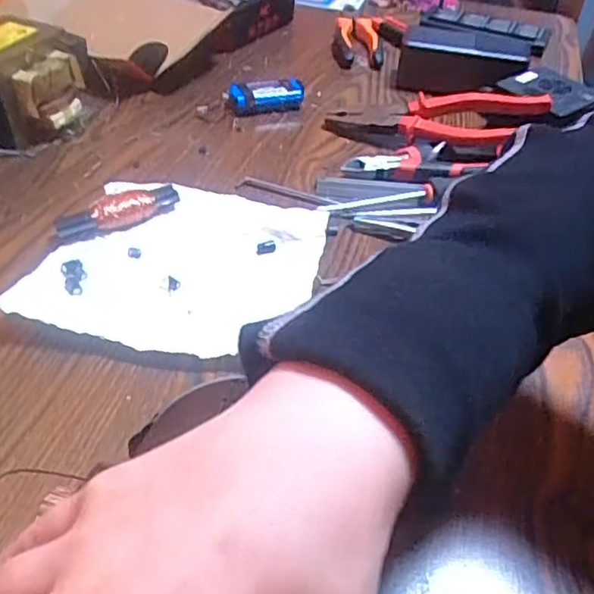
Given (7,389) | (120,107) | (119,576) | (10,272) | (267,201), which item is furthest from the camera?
(120,107)

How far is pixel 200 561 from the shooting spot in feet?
0.46

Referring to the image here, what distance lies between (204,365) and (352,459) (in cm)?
22.8

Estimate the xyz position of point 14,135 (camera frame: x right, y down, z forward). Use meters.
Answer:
(-0.243, -0.139, 0.522)

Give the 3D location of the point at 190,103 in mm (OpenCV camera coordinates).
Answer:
(-102, -186, 582)

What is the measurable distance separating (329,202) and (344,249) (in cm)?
5.5

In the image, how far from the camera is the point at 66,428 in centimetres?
33.1

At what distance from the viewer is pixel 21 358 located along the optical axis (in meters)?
0.37

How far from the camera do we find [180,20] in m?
0.66

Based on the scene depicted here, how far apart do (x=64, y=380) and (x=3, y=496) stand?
75mm

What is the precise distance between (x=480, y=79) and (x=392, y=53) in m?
0.14

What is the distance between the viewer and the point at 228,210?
18.36 inches

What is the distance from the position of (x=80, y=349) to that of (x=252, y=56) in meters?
0.40

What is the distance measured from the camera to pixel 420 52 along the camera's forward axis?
59.7cm

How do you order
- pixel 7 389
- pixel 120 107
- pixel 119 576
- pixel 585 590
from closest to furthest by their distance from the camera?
pixel 119 576 < pixel 585 590 < pixel 7 389 < pixel 120 107

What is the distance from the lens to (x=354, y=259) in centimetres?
44.5

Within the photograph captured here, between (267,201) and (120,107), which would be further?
(120,107)

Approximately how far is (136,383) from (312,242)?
0.16 meters

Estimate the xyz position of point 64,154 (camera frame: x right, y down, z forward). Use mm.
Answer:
(-205, -125, 533)

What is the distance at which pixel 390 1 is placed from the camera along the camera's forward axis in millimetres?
809

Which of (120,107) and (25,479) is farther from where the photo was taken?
(120,107)

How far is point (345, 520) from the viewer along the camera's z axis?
0.471ft

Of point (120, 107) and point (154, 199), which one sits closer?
point (154, 199)
